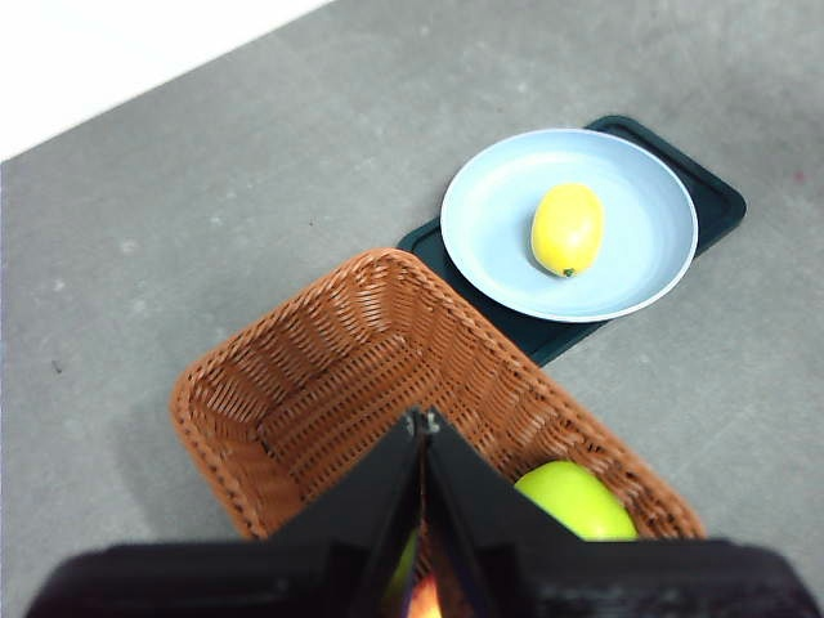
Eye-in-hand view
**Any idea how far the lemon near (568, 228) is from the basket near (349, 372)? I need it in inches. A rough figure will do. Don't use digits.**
eight inches

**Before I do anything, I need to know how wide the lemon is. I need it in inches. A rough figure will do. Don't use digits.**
two inches

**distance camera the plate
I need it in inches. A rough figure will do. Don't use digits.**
twenty inches

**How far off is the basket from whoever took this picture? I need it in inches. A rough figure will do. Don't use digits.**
seventeen inches

